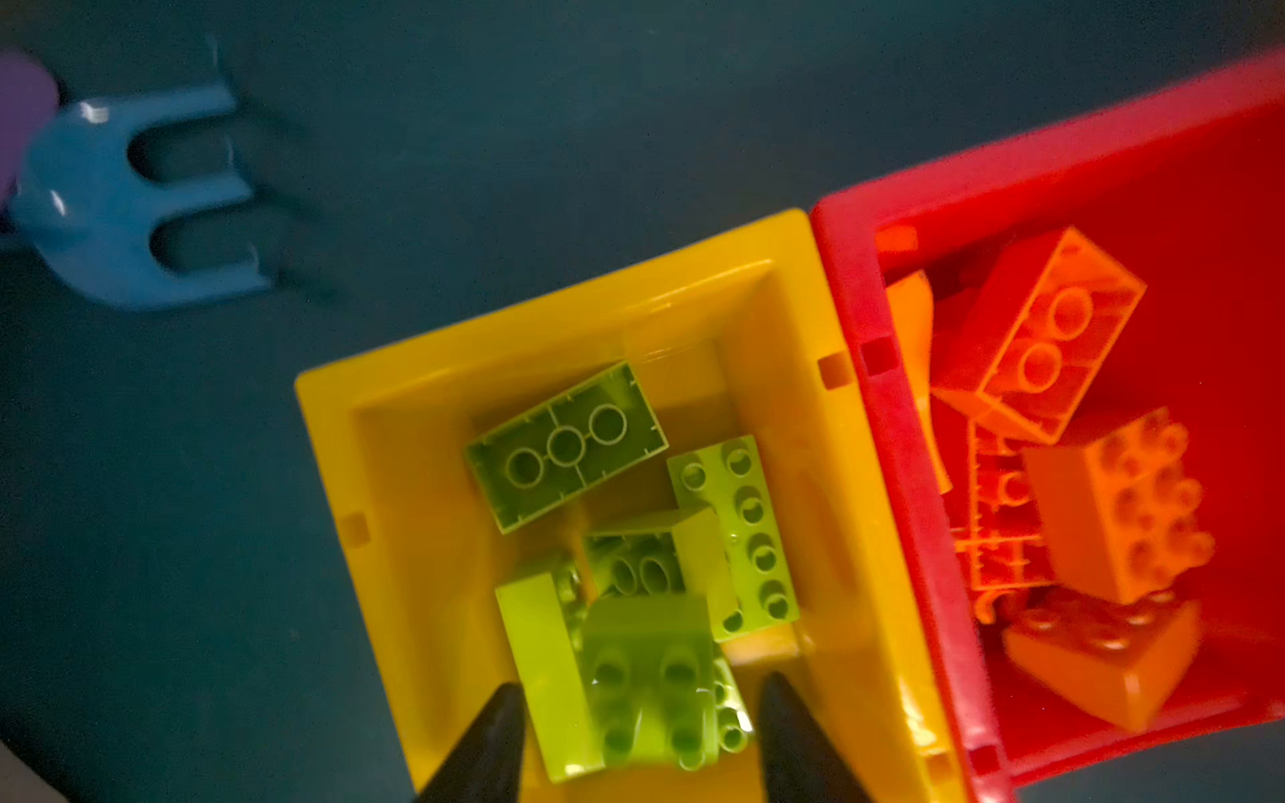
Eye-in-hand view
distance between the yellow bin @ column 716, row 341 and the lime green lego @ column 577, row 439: 66 mm
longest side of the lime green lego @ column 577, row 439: 63 mm
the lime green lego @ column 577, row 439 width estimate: 31 mm
